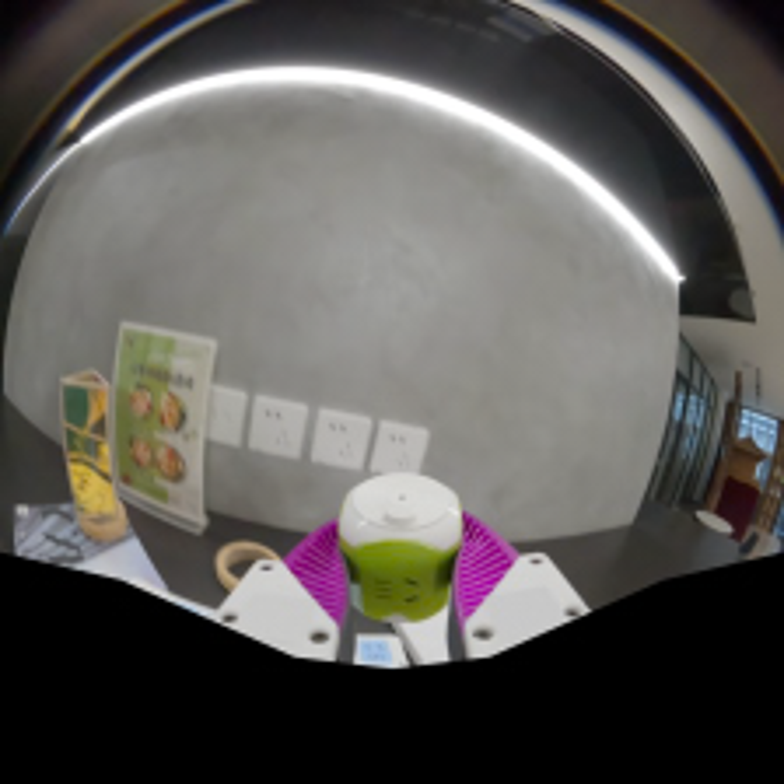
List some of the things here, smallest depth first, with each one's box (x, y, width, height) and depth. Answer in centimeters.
- beige tape roll: [214, 542, 66, 50], 33.9 cm
- green menu sign: [112, 322, 105, 210], 36.3 cm
- white wall socket: [206, 385, 42, 63], 43.9 cm
- white wall socket: [248, 396, 60, 62], 46.0 cm
- white wall socket: [312, 410, 59, 59], 48.5 cm
- white wall socket: [371, 420, 59, 52], 50.8 cm

